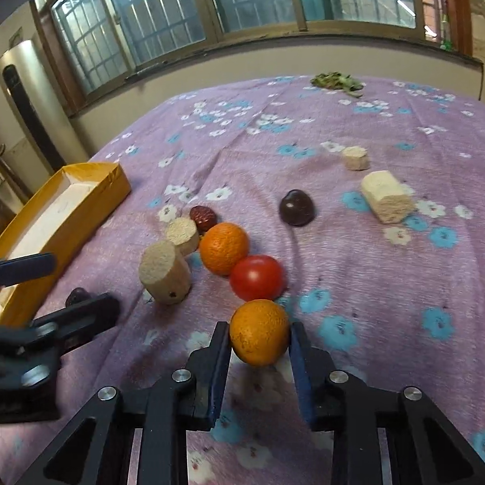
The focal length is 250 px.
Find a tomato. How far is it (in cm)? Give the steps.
Location: (257, 276)
Edges: (229, 279), (285, 276)
Size in pixels = √((285 - 229)² + (279 - 276)²) = 56 px
Real size ≈ 3.3 cm
Depth = focal length × real size / size in pixels = 250 × 3.3 / 56 = 14.7 cm
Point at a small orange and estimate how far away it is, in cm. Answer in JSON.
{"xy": [259, 331], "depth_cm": 10.3}
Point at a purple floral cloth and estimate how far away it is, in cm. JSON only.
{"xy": [447, 302], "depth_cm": 12.2}
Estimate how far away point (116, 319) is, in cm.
11.1
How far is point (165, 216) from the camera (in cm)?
21.3
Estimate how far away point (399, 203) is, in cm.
15.2
